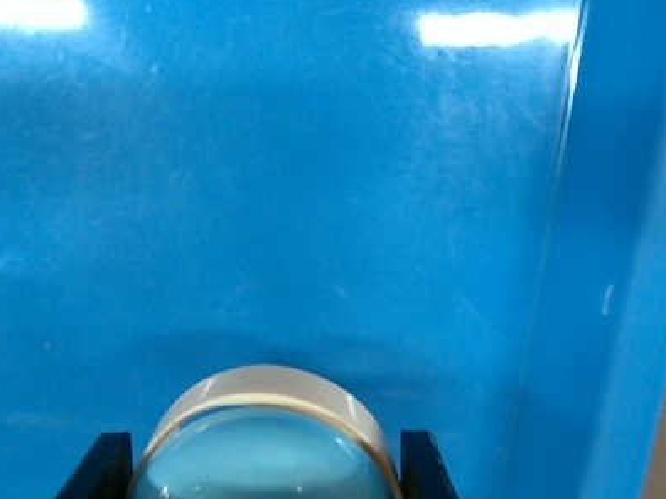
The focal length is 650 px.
<question>Camera distance of the spot at pixel column 247, row 294?</question>
<answer>Roughly 7.0 inches from the viewpoint.</answer>
<question>How far is the spot at pixel column 187, row 312 away from the spot at pixel column 518, row 255?</question>
<answer>3.5 inches</answer>
<question>What's the depth to the spot at pixel column 63, row 95?</question>
<answer>I'd say 6.5 inches.</answer>
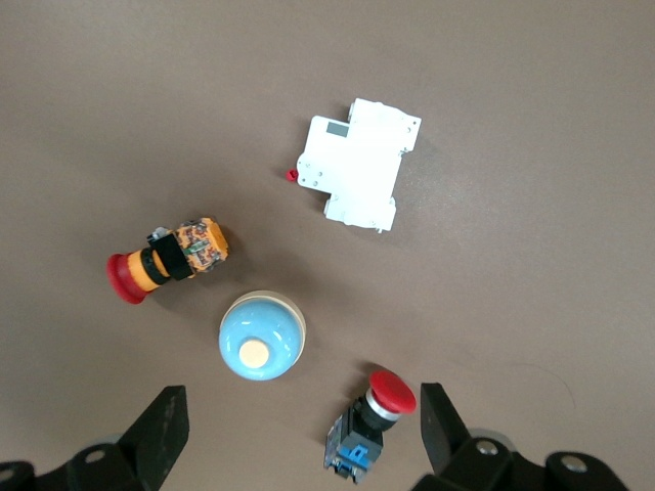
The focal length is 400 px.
<question>Camera distance of the spot at pixel column 360, row 76?</question>
<answer>Roughly 10.7 inches from the viewpoint.</answer>
<question>How far is the spot at pixel column 163, row 144 away from the spot at pixel column 413, row 247?</question>
<answer>7.7 inches</answer>
<question>What's the depth to the spot at pixel column 60, row 355?</question>
<answer>I'd say 12.2 inches.</answer>
